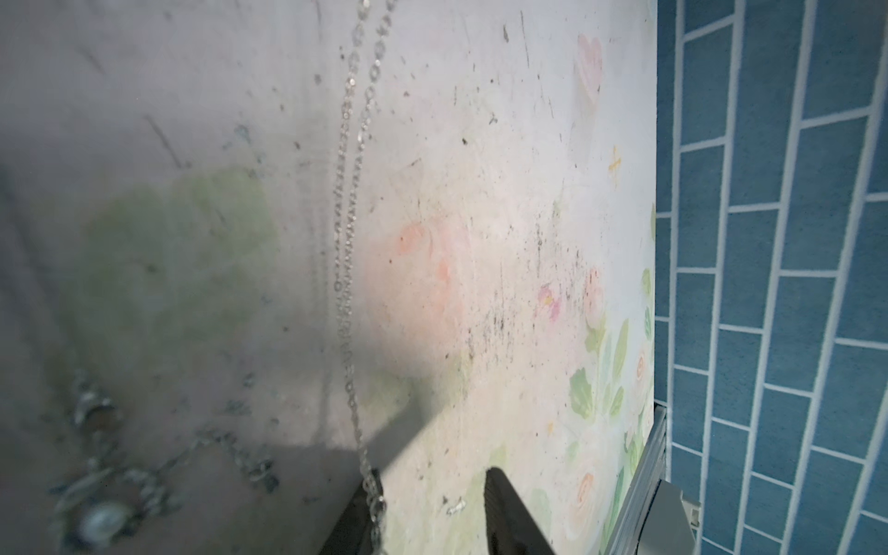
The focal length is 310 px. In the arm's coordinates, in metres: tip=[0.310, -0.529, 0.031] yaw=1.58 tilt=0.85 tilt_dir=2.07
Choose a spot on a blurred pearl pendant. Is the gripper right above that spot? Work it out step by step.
Blurred pearl pendant: at (101, 521)
Where the gripper would land: (406, 455)
Gap right in the image: about -0.070 m
Gap up in the image: about 0.018 m, after correcting for the viewing angle (in raw pixels, the point is below the landing spot)
Image right, in the arm's axes = (cos(yaw), sin(yaw)) = (cos(1.58), sin(1.58)) = (-0.009, 1.000)
Image up, in the arm's axes = (-sin(yaw), cos(yaw)) = (-1.000, -0.009)
Move = gap right * image right + gap up * image up = -0.070 * (-0.009, 1.000) + 0.018 * (-1.000, -0.009) = (-0.017, -0.070) m
Goal = tip + move = (0.310, -0.529) + (-0.017, -0.070) = (0.293, -0.599) m
Length of the move = sqrt((-0.017)^2 + (-0.070)^2) = 0.072 m
Lined up (within 0.02 m)? 0.072 >= 0.02, so no
